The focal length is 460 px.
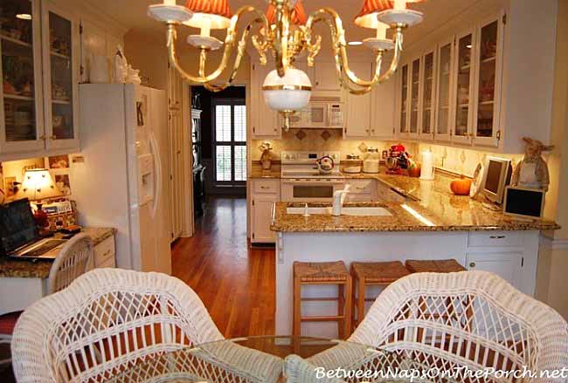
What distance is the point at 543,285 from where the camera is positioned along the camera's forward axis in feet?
10.6

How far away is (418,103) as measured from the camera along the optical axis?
5.09 meters

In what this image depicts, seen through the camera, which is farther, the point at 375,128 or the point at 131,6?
the point at 375,128

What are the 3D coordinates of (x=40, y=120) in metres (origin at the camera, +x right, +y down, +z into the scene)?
(-1.60, -0.47, 3.06)

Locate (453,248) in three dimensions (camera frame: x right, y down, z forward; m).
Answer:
(1.15, 0.39, 3.17)

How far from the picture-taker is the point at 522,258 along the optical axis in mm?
3246

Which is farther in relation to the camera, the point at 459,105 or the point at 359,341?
the point at 459,105

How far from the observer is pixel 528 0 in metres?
3.15

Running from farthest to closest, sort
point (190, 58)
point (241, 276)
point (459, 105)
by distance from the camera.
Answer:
point (190, 58), point (241, 276), point (459, 105)

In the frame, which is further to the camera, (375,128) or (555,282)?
(375,128)

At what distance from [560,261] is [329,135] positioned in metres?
3.70

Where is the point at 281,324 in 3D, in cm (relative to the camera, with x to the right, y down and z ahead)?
(-1, 90, 313)

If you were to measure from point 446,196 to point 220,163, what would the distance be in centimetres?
690

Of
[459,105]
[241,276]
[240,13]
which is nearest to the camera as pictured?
[240,13]

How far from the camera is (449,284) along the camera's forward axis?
177cm

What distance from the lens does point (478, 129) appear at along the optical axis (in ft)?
11.8

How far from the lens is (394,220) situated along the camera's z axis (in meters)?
3.14

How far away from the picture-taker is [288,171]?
6.12 m

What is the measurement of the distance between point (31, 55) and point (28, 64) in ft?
0.24

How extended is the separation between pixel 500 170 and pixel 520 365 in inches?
93.2

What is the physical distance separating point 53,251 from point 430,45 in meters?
3.88

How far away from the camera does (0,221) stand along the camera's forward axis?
2797mm

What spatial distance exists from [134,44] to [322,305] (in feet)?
13.1
